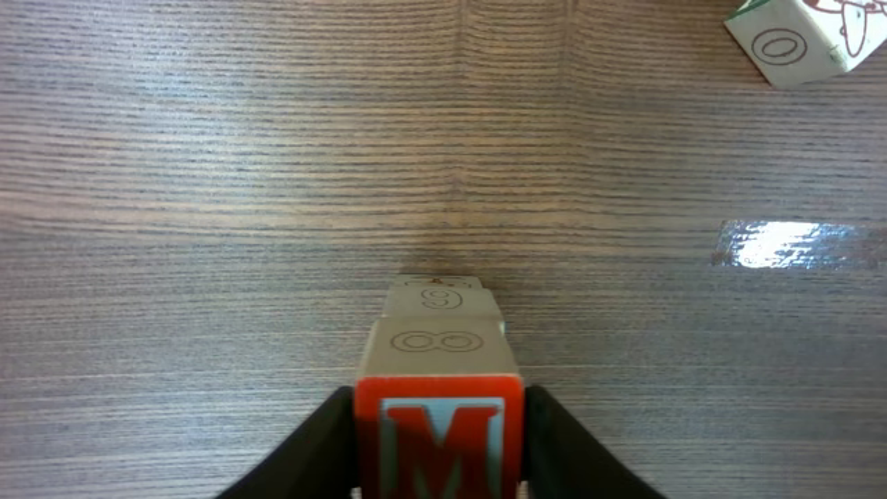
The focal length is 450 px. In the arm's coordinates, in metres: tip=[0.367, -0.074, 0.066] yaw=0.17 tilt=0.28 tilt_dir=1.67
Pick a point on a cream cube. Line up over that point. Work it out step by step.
Cream cube: at (808, 39)
Where the gripper would land: (439, 409)
Offset right in the picture ≈ 0.107 m
Offset up in the picture ≈ 0.089 m
Picture right, in the arm's axes = (cos(yaw), sin(yaw)) = (cos(0.17), sin(0.17)) = (0.986, 0.169)
Picture up, in the arm's axes = (-sin(yaw), cos(yaw)) = (-0.169, 0.986)
Move = offset right * picture right + offset up * picture up = 0.107 * (0.986, 0.169) + 0.089 * (-0.169, 0.986) = (0.090, 0.106) m
Target = tip + move = (0.367, -0.074) + (0.090, 0.106) = (0.457, 0.032) m
Length of the move = sqrt(0.090^2 + 0.106^2) = 0.139 m
Already lined up (within 0.02 m)? 0.139 >= 0.02, so no
